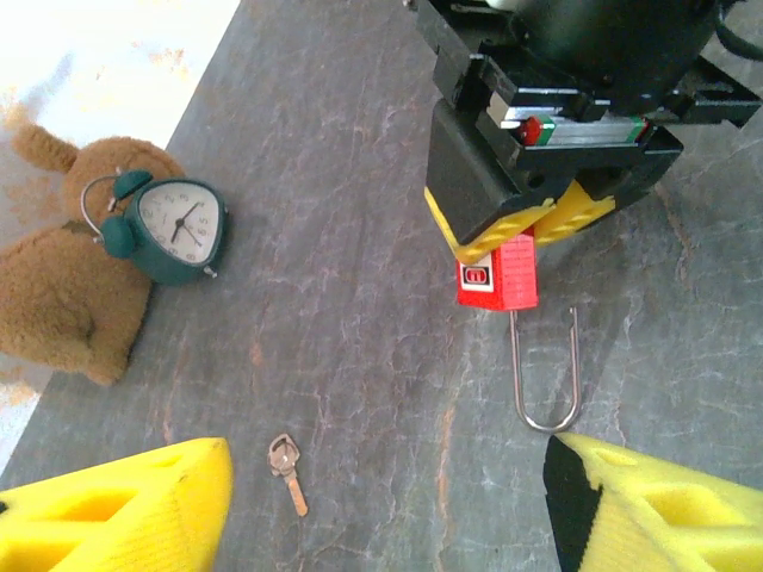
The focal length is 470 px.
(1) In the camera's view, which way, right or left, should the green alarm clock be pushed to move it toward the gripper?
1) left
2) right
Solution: 2
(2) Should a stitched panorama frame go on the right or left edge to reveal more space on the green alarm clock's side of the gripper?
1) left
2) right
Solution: 1
